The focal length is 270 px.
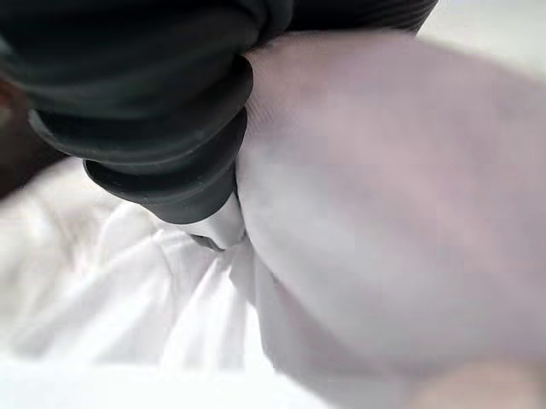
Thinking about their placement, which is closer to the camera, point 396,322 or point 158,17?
point 158,17

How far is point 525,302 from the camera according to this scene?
81 millimetres

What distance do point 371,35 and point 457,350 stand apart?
103 mm

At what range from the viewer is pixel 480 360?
0.290ft

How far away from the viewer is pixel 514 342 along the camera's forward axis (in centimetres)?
8.4

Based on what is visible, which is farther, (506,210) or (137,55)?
(506,210)

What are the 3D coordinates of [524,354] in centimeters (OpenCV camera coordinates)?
(8.2, 4.3, 8.2)

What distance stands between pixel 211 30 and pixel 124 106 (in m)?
0.021

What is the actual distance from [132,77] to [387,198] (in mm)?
75

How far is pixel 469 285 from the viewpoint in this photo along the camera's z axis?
0.089 m

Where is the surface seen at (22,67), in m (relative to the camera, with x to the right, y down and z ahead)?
(-0.037, -0.023, 0.041)

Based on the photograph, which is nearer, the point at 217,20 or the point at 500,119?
the point at 217,20

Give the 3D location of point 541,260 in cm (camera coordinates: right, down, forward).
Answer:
(8.1, 1.2, 7.7)

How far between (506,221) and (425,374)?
0.058 m

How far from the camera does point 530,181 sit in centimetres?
8.2

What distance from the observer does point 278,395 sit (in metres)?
0.099

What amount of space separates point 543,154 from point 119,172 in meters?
0.118

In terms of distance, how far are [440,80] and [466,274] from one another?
0.063 meters

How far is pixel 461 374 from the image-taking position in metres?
0.089

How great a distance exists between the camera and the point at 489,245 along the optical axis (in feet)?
0.288

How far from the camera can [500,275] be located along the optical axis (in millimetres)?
86
